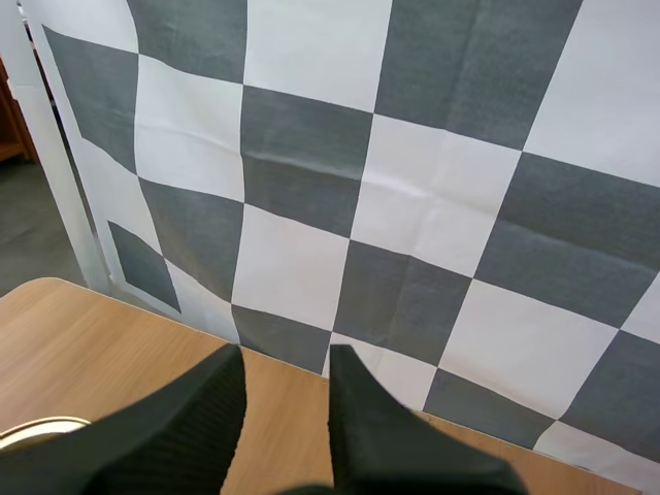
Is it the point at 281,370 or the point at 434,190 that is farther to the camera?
the point at 281,370

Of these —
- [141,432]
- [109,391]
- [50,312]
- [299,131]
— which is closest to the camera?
[141,432]

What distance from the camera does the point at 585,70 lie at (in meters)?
0.330

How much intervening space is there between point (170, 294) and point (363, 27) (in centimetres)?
54.9

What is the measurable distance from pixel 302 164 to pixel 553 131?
265 mm

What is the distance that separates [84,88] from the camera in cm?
54.1

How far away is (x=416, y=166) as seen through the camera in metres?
0.436

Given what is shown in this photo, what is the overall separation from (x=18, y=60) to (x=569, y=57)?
26.49 inches

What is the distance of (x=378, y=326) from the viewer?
551mm

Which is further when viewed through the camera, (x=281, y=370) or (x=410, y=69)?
(x=281, y=370)

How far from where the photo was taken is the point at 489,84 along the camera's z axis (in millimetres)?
366

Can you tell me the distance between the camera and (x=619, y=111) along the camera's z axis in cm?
33.1

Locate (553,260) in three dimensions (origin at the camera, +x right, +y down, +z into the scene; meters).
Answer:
(0.231, 0.009, 0.415)

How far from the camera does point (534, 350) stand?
468 millimetres

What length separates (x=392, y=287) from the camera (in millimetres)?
514

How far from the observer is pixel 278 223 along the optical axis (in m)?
0.532

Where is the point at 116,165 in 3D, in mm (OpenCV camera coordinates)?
(-321, -128, 589)

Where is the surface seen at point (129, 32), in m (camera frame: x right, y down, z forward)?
(-0.243, -0.264, 0.475)

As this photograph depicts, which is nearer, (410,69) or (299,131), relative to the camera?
(410,69)

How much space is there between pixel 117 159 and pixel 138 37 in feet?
0.590

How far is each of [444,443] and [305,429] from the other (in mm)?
524

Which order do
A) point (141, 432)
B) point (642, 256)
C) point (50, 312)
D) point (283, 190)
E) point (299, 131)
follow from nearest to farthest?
point (141, 432) → point (642, 256) → point (299, 131) → point (283, 190) → point (50, 312)

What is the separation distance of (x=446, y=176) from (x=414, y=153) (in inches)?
1.68
